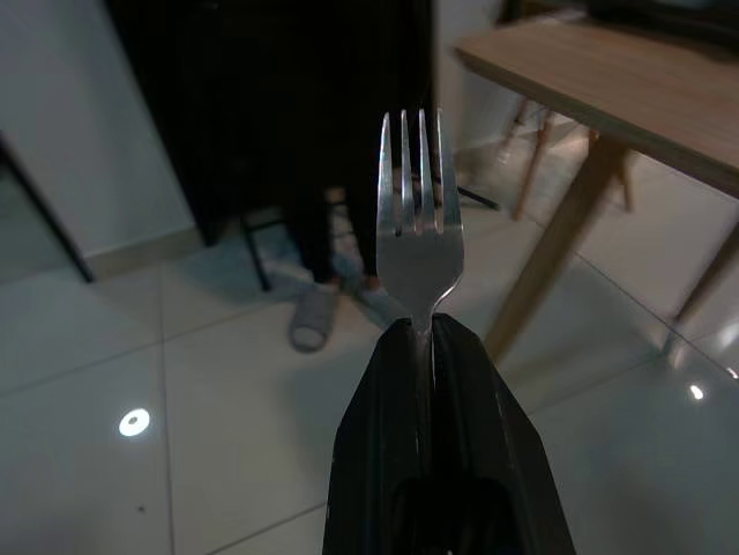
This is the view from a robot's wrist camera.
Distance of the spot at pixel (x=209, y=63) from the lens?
about 86.8 centimeters
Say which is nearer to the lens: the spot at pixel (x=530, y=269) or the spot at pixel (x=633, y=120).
the spot at pixel (x=633, y=120)
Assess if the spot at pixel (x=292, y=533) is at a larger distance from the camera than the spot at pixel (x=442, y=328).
yes
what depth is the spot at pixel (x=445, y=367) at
about 8.4 centimeters
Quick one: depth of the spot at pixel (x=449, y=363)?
about 8.3 centimeters
